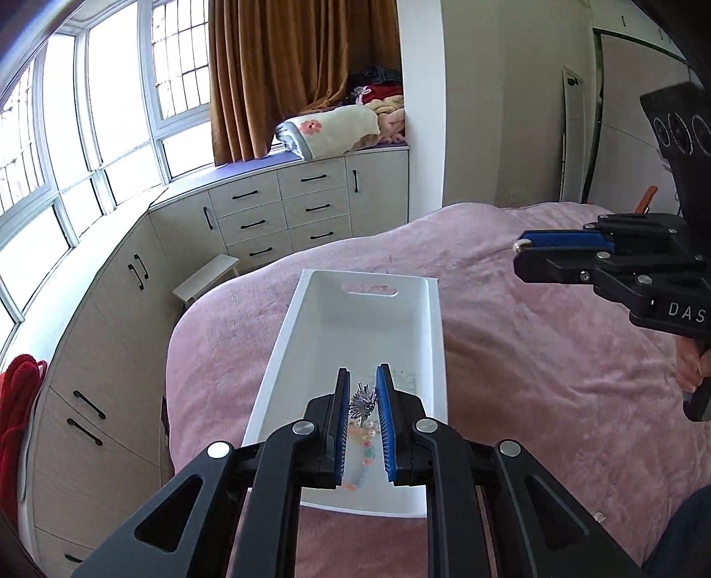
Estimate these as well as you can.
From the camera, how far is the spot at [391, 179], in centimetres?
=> Roughly 141.9 centimetres.
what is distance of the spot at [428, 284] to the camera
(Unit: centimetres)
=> I'd say 35.0 centimetres.
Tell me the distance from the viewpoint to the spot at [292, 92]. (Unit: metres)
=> 1.303 metres or so.
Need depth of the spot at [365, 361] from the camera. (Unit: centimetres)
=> Close to 38.8 centimetres.
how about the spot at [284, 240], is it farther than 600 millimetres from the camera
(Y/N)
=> Y
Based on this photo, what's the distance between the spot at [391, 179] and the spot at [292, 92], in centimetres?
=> Just about 89.1 centimetres.
